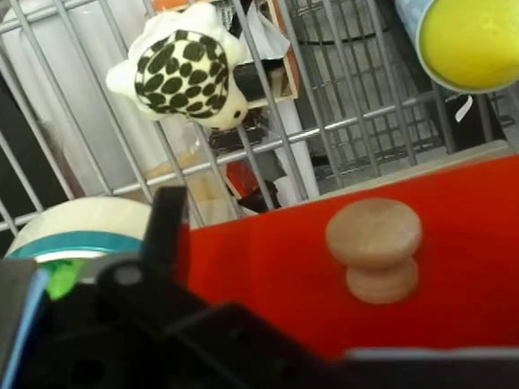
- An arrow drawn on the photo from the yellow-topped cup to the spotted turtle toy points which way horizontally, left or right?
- left
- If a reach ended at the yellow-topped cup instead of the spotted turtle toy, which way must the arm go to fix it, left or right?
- left
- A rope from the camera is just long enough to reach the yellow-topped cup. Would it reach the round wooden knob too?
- yes
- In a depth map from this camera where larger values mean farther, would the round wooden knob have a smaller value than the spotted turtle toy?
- yes
